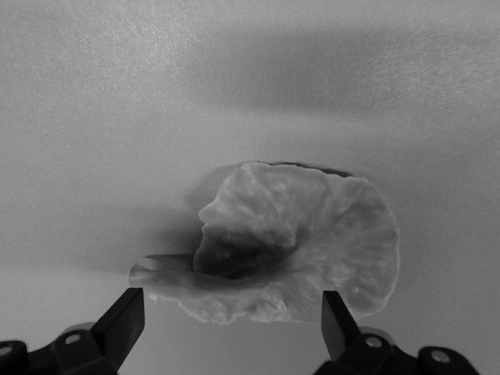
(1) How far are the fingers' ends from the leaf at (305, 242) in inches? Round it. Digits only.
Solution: 2
